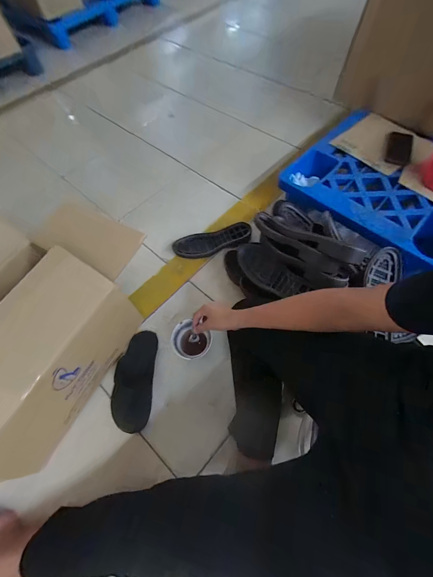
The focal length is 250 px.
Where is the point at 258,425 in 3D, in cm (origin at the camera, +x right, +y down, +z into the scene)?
(9.2, 29.8, 55.3)

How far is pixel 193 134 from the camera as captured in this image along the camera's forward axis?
4.736ft

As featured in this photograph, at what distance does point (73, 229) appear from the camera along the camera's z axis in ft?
2.289

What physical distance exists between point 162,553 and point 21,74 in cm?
224.1

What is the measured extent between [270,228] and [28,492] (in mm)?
857

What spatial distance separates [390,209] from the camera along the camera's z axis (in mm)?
751

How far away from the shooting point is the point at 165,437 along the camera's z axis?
653 mm

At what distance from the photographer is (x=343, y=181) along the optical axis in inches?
32.90

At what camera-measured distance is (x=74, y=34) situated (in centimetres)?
177.6

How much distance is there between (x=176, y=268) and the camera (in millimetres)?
872

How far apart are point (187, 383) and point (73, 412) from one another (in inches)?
11.43

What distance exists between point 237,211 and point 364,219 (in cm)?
43.6

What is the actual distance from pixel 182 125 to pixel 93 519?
161.5cm

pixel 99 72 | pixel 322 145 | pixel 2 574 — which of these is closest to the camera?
pixel 2 574

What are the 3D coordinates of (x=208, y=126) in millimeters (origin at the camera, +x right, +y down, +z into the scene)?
(-43, -873, 1372)

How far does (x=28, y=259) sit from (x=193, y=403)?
0.585 m

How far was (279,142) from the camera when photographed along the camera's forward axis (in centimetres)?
120.2

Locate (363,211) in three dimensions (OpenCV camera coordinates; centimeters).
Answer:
(43.8, -22.8, 76.0)

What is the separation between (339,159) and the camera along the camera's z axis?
0.868 m

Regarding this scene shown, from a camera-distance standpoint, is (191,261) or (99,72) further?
(99,72)

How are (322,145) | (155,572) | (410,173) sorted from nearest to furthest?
1. (155,572)
2. (410,173)
3. (322,145)

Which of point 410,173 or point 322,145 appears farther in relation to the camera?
point 322,145
